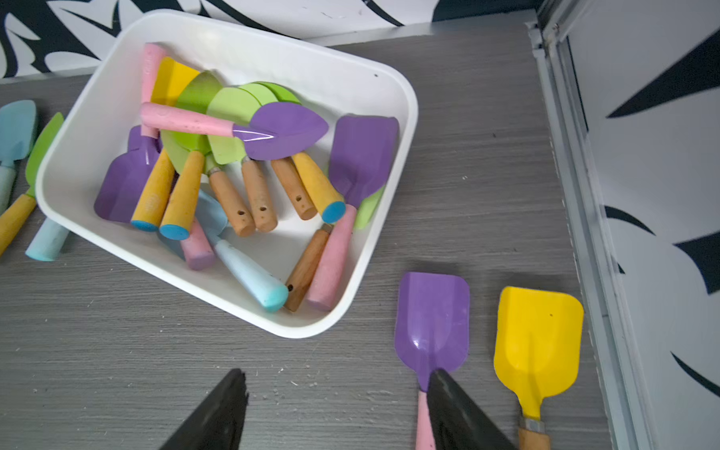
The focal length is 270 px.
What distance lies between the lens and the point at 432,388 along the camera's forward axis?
93mm

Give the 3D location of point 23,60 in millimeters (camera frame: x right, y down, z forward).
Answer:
(-524, -240, 381)

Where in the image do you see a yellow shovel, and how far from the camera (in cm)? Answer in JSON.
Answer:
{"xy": [538, 335], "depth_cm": 24.4}

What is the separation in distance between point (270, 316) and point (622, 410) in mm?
346

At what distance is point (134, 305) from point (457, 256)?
0.365m

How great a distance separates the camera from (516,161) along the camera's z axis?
30.9 centimetres

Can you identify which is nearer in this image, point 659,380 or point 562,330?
point 562,330

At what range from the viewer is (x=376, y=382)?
10.28 inches

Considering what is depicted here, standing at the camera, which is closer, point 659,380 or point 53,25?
point 659,380

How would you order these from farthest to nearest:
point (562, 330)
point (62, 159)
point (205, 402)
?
point (62, 159) > point (562, 330) > point (205, 402)

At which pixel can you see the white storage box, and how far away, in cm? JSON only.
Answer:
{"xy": [96, 110], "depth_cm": 28.7}

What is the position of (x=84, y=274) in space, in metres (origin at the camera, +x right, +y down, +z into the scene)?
(-0.337, 0.056, 0.303)

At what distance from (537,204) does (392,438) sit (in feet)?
0.855

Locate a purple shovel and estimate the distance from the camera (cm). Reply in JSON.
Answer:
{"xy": [433, 318], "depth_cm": 24.7}

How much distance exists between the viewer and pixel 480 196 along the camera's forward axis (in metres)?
0.301

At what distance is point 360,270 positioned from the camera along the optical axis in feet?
0.705

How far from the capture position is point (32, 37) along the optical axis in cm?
35.2

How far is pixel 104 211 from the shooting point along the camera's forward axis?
0.945 feet

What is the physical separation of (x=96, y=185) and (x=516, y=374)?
0.481 metres

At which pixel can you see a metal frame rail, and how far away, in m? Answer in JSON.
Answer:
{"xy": [562, 152], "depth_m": 0.316}

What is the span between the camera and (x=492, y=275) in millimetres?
281
